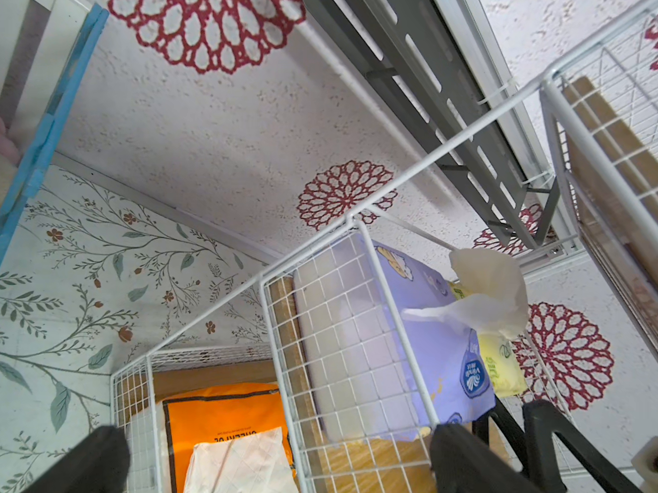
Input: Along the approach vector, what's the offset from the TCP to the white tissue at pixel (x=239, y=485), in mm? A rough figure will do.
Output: 122 mm.
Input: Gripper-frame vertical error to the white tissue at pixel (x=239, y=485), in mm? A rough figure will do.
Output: Looks like 229 mm down.
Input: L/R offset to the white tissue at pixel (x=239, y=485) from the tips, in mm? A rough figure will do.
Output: 44 mm to the left, approximately.
